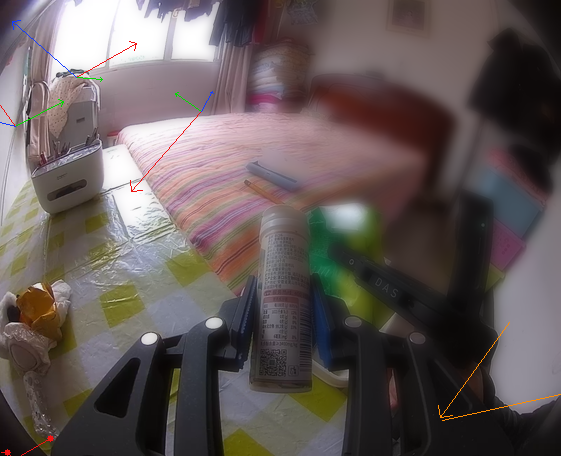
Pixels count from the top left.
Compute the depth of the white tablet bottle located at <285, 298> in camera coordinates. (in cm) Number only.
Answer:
9.7
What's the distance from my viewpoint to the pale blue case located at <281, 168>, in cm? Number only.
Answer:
52.1
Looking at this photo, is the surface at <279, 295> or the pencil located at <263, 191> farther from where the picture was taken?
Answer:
pencil located at <263, 191>
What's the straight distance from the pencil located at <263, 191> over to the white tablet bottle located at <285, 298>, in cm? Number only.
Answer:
37.6
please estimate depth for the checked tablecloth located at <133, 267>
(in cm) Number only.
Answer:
25.3
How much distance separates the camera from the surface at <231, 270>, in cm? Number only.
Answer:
32.1
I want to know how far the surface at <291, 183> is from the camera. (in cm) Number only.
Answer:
47.4
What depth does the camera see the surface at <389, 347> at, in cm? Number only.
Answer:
6.7
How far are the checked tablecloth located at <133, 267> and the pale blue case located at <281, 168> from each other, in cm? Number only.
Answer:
39.7
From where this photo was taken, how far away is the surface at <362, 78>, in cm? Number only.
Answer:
179.4
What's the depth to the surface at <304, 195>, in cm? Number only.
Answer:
47.9
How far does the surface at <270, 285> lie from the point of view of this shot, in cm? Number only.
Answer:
10.1
